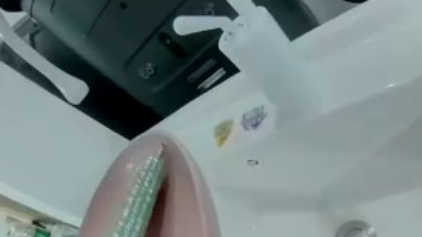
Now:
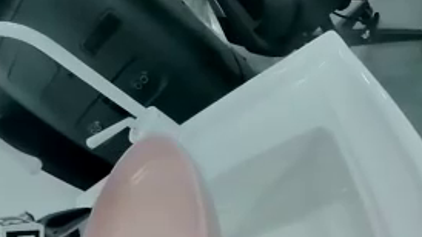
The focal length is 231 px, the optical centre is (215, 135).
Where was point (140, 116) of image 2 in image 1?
[244, 18]
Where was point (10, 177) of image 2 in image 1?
[48, 121]
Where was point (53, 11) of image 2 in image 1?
out of view
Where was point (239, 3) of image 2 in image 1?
out of view
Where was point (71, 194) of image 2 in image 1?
[117, 144]
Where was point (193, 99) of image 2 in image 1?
hidden
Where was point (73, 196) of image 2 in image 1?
[119, 145]
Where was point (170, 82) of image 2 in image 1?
hidden
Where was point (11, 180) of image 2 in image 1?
[50, 124]
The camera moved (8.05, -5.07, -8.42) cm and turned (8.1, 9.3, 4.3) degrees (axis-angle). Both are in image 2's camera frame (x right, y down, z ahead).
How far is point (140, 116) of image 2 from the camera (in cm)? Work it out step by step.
Match in image 1: (244, 18)
Lens distortion: too large to triangulate
Estimated depth ≈ 28.3 cm
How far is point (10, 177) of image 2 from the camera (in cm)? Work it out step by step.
Match in image 1: (48, 121)
Lens distortion: too large to triangulate
Estimated depth ≈ 48.5 cm
